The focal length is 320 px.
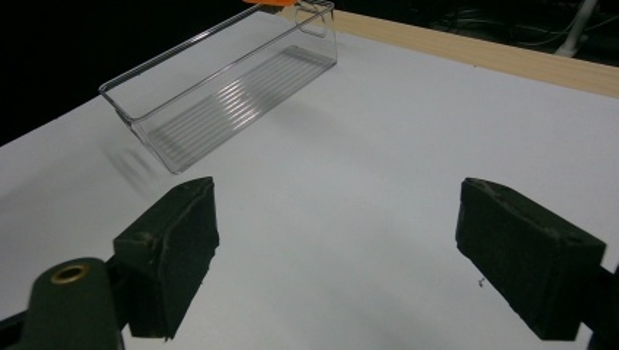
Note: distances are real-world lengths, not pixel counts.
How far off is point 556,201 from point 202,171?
0.995 ft

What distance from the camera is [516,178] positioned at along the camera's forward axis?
9.95 inches

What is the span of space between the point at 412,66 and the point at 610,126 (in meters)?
0.195

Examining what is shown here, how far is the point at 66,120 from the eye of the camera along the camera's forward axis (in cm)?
42.7

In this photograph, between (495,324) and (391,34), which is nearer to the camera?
(495,324)

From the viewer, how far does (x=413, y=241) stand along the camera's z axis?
23.2cm

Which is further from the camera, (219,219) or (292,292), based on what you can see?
(219,219)

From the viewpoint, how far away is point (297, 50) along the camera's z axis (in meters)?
0.415

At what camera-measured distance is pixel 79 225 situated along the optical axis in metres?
0.296

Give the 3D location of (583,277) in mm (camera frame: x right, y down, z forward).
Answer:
(53, 20, 61)

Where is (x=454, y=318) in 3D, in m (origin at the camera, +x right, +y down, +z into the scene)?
(0.090, 0.089, 0.194)

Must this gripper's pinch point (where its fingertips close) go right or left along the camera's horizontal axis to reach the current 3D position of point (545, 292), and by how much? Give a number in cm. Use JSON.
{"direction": "right", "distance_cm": 3.9}

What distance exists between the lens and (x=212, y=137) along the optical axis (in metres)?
0.346

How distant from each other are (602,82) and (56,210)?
0.585 m

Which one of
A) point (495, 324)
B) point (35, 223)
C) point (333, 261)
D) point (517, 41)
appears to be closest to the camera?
point (495, 324)

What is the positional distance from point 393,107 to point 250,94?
172 mm

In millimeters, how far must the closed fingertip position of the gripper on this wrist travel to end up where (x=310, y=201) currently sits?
160

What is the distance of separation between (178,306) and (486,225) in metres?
0.078

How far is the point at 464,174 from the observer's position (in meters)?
0.264

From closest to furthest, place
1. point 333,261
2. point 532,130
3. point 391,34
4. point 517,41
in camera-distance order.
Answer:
point 333,261, point 532,130, point 391,34, point 517,41

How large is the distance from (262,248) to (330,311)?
72 millimetres

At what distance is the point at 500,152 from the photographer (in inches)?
10.72

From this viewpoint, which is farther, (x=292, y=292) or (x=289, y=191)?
(x=289, y=191)

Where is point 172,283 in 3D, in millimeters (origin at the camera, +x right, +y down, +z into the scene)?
(-30, 24, 69)

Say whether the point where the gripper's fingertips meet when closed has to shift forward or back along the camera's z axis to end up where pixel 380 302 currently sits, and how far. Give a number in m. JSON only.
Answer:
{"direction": "forward", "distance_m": 0.095}

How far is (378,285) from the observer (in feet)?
0.704

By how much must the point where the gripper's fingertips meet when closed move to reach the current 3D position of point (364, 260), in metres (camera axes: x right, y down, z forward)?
(0.031, 0.055, 0.116)
